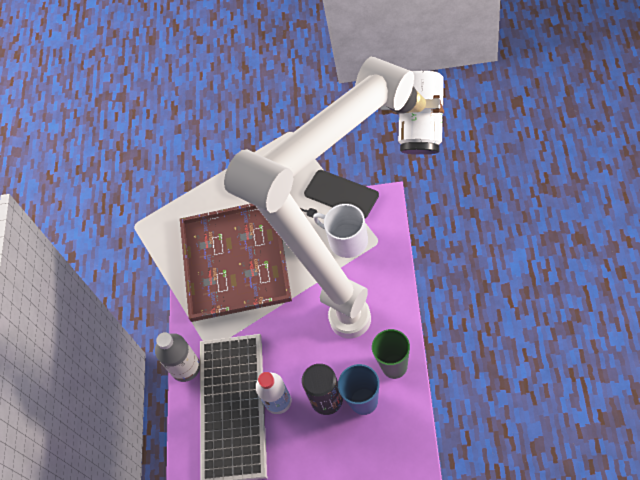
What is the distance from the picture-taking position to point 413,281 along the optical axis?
188.2 centimetres

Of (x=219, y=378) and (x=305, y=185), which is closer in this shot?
(x=219, y=378)

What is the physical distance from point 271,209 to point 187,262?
2.582 feet

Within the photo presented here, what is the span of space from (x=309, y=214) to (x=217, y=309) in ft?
0.985

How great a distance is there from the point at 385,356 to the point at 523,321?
1.003 meters

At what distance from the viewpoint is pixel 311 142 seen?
1.274 metres

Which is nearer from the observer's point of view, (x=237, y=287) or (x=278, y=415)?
(x=278, y=415)

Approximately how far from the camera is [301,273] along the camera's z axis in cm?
192.9

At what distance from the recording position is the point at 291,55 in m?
3.306

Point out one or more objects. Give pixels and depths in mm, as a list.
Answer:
- keyboard (232, 409): 1786 mm
- tray (232, 262): 1963 mm

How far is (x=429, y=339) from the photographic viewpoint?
269.0 centimetres

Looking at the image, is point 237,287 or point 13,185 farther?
point 13,185

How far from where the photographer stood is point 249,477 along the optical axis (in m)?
1.716

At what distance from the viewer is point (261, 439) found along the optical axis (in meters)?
1.749

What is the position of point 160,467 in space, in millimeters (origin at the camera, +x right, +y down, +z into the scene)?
(-470, 671, 2618)

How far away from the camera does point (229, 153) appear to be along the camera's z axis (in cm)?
313.0

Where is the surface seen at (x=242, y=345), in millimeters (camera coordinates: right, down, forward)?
(-161, 220, 1849)

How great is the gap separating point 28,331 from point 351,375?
2.477 feet
